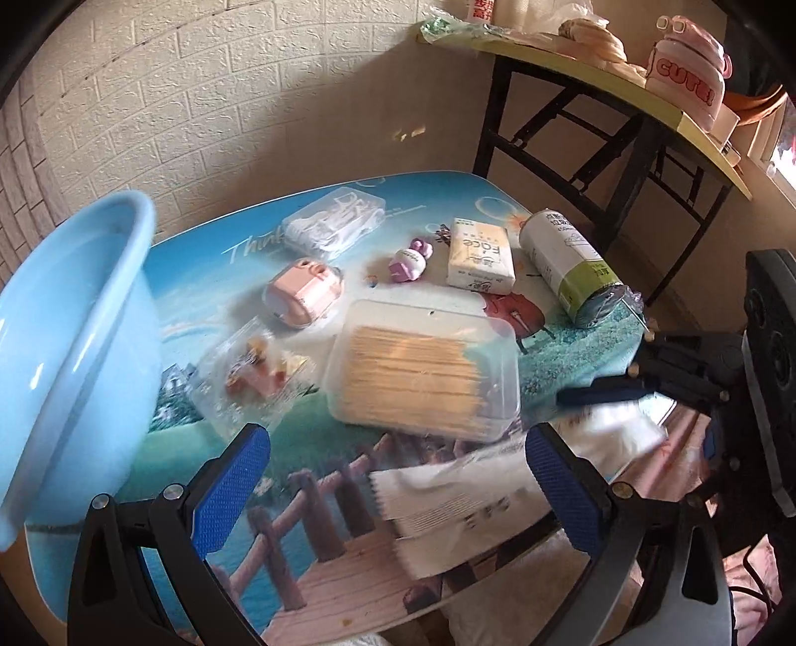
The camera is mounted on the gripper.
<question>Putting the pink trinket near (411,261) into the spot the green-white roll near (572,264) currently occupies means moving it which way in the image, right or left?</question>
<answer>right</answer>
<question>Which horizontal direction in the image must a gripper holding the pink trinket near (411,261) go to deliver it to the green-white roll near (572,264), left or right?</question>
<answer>right</answer>
